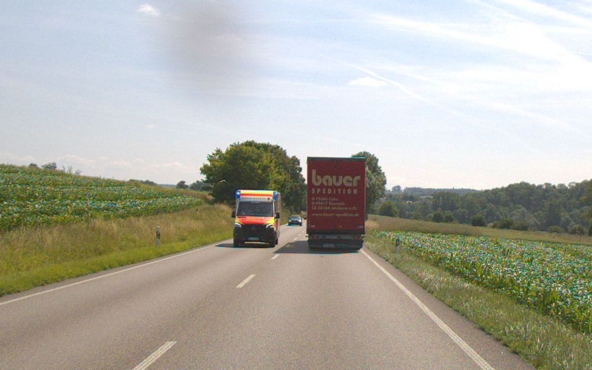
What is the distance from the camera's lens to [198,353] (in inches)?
383

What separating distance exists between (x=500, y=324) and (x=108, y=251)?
2074cm

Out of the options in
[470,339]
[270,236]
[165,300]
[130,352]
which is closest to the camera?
[130,352]

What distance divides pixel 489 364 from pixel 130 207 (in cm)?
4710

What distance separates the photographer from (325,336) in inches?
433

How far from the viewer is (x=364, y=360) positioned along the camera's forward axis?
921 centimetres

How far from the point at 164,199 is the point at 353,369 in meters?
65.9

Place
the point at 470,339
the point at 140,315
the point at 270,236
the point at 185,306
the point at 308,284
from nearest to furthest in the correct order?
1. the point at 470,339
2. the point at 140,315
3. the point at 185,306
4. the point at 308,284
5. the point at 270,236

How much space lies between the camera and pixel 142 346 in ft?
33.8

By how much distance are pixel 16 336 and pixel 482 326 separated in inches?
242

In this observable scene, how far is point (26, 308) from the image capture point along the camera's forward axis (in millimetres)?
14422

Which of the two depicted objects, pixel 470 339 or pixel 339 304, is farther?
pixel 339 304

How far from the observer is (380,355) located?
31.2 feet

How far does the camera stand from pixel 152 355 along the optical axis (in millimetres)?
9544

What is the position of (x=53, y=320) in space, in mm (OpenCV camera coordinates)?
(-3461, 1857, 12665)

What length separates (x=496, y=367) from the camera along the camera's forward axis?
343 inches

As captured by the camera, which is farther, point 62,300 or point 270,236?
point 270,236

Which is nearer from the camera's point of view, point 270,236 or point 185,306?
point 185,306

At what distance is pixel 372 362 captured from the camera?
29.9ft

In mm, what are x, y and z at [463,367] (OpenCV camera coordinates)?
(1728, 1795, 8796)

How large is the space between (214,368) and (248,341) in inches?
75.6

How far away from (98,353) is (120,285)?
29.8ft

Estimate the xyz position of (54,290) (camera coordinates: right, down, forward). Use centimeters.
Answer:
(-476, 201, 1756)
